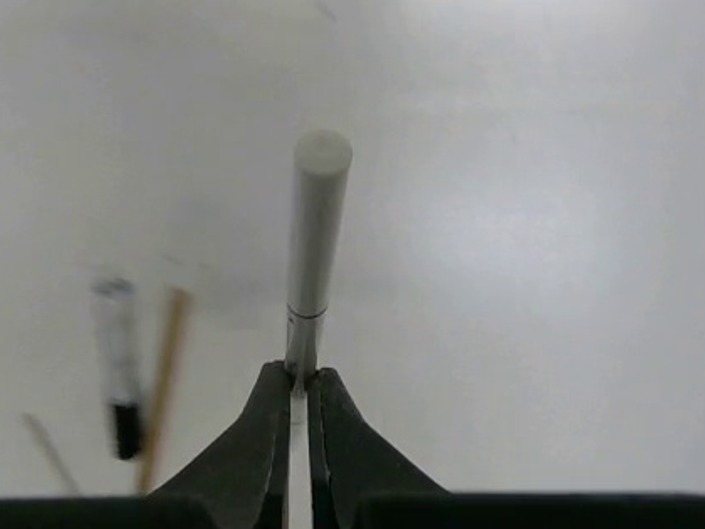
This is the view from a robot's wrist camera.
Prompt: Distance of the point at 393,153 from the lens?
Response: about 24.4 centimeters

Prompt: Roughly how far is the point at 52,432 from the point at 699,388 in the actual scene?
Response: about 29.7 centimeters

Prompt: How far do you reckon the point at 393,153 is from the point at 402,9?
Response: about 4.9 centimeters

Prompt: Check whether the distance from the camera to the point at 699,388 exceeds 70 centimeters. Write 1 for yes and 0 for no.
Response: 0

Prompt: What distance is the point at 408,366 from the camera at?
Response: about 28.8 centimeters

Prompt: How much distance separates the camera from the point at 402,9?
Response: about 22.1 centimeters

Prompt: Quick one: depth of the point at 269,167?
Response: about 24.6 centimeters

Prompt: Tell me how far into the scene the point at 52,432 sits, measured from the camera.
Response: about 30.5 centimeters

